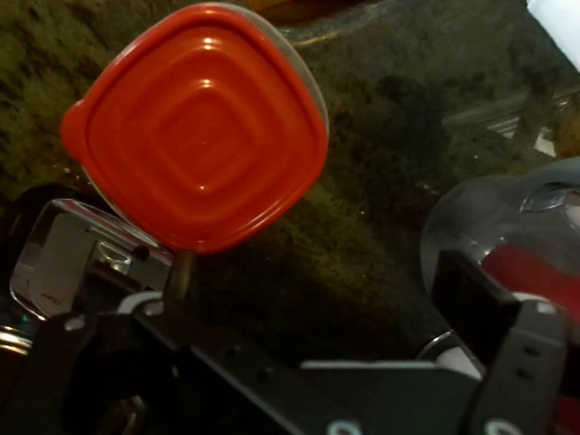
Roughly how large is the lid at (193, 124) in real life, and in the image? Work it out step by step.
Physical size ≈ 15.6 cm
Opposite edges: (125, 49), (278, 217)
Size in the image = √((278 − 125)² + (217 − 49)²) = 227 px
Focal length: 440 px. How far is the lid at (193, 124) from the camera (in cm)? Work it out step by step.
Distance = focal length × physical size ÷ size in the image = 440 × 15.6 ÷ 227 = 30.2 cm
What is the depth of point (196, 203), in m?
0.331
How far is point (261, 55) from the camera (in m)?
0.291
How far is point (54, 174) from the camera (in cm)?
40.6
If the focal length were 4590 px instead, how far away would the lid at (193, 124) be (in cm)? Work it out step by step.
Distance = focal length × physical size ÷ size in the image = 4590 × 15.6 ÷ 227 = 315.4 cm
